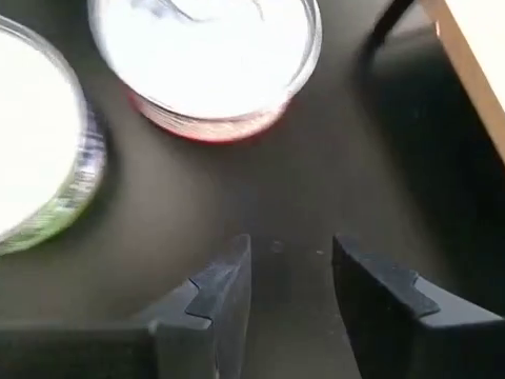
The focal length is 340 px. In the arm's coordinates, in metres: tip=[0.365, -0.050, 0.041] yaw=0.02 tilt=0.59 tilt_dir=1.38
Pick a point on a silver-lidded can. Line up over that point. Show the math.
Silver-lidded can: pixel (13, 147)
Spot straight below the gripper: (272, 252)
Offset right in the picture ≈ -0.095 m
Offset up in the picture ≈ 0.033 m
Picture right, in the arm's axes = (cos(yaw), sin(yaw)) = (cos(0.02), sin(0.02)) = (1.000, 0.020)
Picture up, in the arm's axes = (-sin(yaw), cos(yaw)) = (-0.020, 1.000)
Move = offset right * picture right + offset up * picture up = -0.095 * (1.000, 0.020) + 0.033 * (-0.020, 1.000) = (-0.096, 0.031) m
New position = tip + move = (0.365, -0.050) + (-0.096, 0.031) = (0.269, -0.019) m
Distance to move = sqrt((-0.096)^2 + 0.031^2) = 0.101 m
Lined up to begin with (within 0.02 m)? 0.101 >= 0.02, so no
